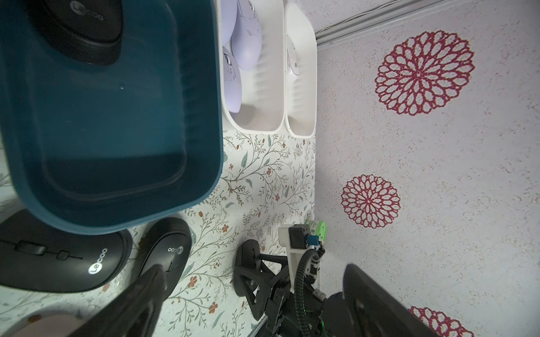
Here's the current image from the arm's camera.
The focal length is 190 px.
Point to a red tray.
No red tray in view
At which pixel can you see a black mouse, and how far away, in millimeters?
(x=79, y=29), 152 millimeters
